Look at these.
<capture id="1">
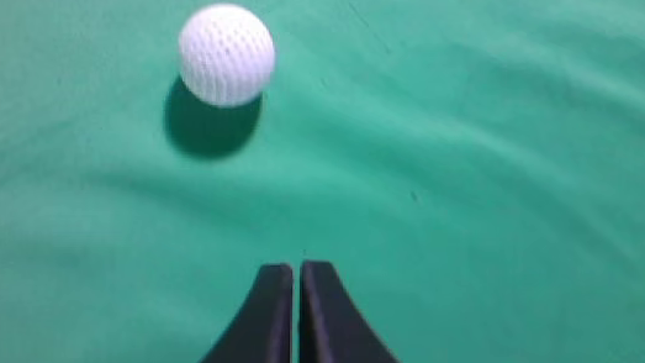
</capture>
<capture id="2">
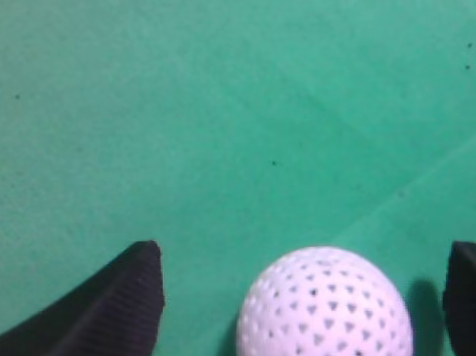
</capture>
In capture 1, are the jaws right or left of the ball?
Right
